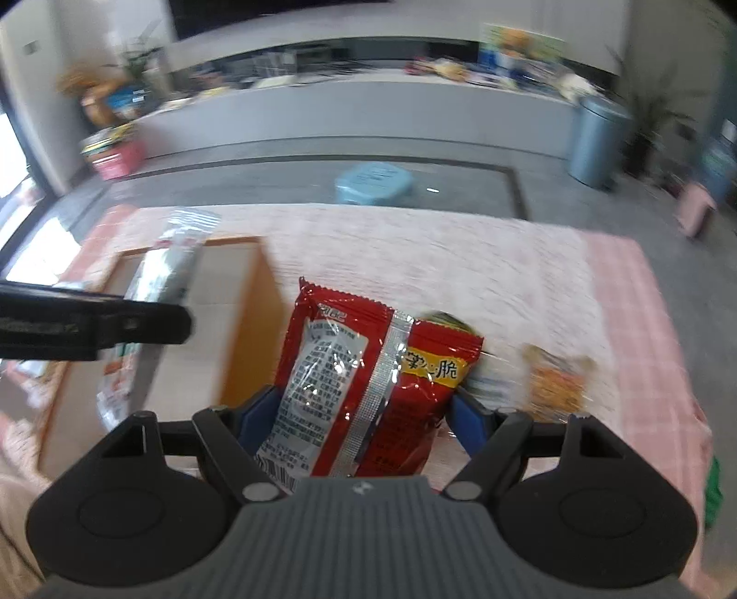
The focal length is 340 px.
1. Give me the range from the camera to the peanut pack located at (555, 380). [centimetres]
33.2 cm
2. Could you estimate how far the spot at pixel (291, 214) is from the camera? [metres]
0.568 m
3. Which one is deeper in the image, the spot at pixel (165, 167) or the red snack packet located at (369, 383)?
The spot at pixel (165, 167)
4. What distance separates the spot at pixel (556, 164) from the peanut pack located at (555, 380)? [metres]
1.513 m
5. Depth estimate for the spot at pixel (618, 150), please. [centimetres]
110.1 cm
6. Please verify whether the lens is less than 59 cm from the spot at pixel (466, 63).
No
